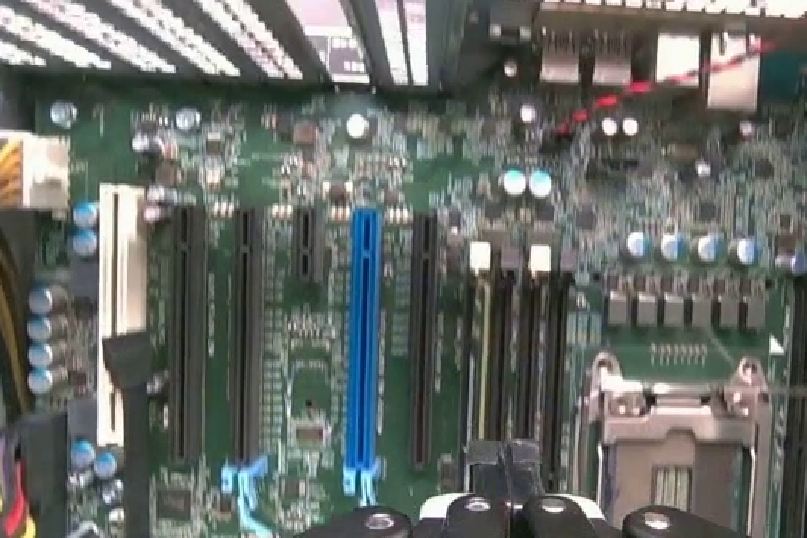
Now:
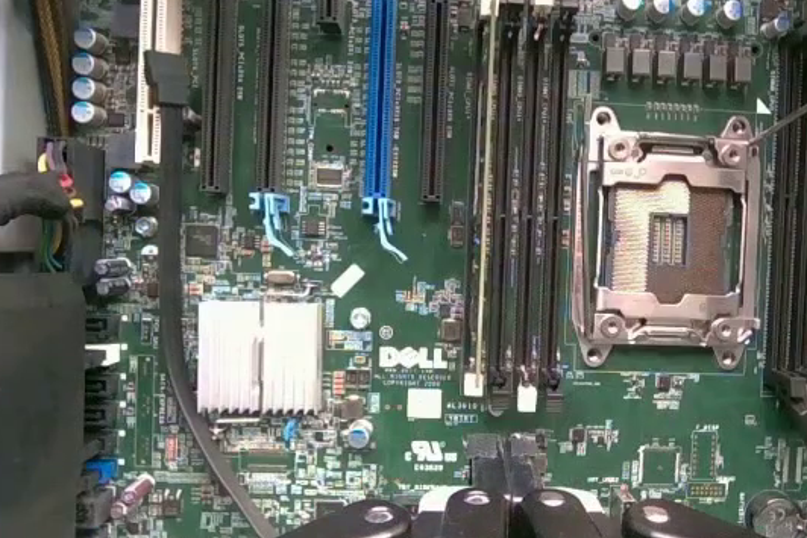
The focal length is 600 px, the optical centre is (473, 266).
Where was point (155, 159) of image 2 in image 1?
[118, 439]
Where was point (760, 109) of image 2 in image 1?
[774, 348]
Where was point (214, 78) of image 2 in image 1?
[182, 345]
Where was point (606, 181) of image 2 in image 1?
[606, 437]
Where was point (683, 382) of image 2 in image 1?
out of view
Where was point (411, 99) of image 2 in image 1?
[397, 350]
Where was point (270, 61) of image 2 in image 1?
[243, 320]
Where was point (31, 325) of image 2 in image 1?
out of view
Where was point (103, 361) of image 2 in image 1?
out of view
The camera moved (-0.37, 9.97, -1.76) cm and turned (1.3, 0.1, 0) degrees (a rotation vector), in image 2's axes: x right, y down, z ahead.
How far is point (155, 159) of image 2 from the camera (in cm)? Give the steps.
Same point in image 1: (118, 439)
Lens distortion: small
With the camera's turn undone = (118, 439) rotated by (-1.3, -0.1, 0) degrees = (114, 454)
Parallax in y = 454 − 159 = 295 px
Pixels from centre = 454 − 266 = 188 px
Depth = (focal length × move down − pixels from centre × move ahead) / parallax = (600 × 9.97 − 188 × (-1.76)) / 295 = (5982 − (-330.88)) / 295 = 6312.88 / 295 = 21.4 cm
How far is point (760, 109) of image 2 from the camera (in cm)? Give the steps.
Same point in image 1: (774, 348)
Lens distortion: small
With the camera's turn undone = (774, 348) rotated by (-1.3, -0.1, 0) degrees = (774, 362)
Parallax in y = 362 − 109 = 253 px
Pixels from centre = 362 − 266 = 96 px
Depth = (focal length × move down − pixels from centre × move ahead) / parallax = (600 × 9.97 − 96 × (-1.76)) / 253 = (5982 − (-168.96)) / 253 = 6150.96 / 253 = 24.3 cm
